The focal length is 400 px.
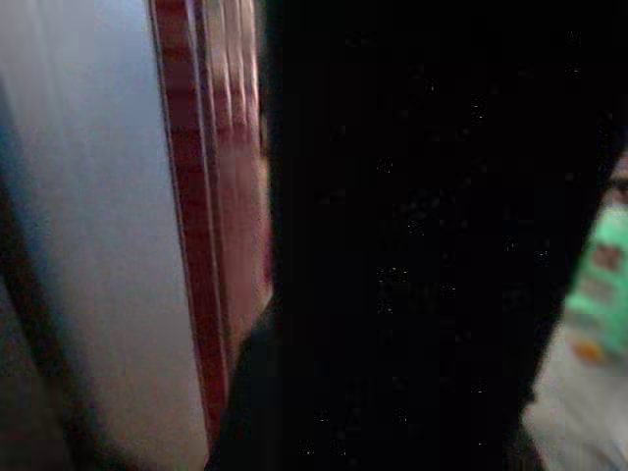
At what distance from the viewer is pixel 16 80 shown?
1.832 ft

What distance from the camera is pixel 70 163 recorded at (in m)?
0.592

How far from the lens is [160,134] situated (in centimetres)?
51.9

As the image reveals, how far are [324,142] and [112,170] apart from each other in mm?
600

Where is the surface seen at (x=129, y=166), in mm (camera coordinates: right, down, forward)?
(-257, -87, 557)

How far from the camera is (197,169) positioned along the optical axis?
1.689 feet

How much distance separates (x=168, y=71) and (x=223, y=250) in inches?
9.47

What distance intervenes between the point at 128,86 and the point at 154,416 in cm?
62.2

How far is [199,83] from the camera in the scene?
471mm

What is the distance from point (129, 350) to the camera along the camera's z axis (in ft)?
2.402

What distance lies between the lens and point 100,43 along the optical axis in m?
0.492

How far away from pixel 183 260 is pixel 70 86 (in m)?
0.275

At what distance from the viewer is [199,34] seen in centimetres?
45.1

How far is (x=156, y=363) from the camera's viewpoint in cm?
72.0

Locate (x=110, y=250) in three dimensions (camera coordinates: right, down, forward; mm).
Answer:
(-326, 34, 640)

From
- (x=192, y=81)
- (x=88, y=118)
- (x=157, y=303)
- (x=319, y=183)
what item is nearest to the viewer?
(x=319, y=183)

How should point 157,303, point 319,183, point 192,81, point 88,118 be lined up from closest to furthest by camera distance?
point 319,183
point 192,81
point 88,118
point 157,303

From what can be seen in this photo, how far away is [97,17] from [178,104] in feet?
0.451

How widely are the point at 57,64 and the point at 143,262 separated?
0.963ft

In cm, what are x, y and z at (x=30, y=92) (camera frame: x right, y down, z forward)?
(-39.3, -18.9, 55.9)

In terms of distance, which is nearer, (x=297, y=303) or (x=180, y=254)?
(x=297, y=303)

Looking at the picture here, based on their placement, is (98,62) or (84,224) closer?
(98,62)

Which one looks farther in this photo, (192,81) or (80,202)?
(80,202)
